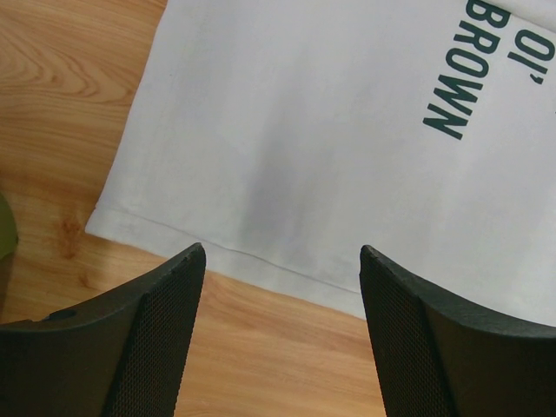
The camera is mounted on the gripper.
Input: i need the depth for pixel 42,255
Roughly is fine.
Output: ~9 in
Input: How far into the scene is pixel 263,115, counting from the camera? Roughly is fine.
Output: ~9 in
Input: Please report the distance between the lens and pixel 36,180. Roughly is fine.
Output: ~8 in
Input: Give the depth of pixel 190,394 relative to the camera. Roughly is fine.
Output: ~9 in
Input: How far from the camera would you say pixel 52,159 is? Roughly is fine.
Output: ~8 in
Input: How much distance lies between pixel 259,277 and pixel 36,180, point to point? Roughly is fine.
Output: ~6 in
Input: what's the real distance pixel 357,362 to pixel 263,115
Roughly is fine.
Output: ~7 in
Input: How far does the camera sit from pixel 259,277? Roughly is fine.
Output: ~9 in
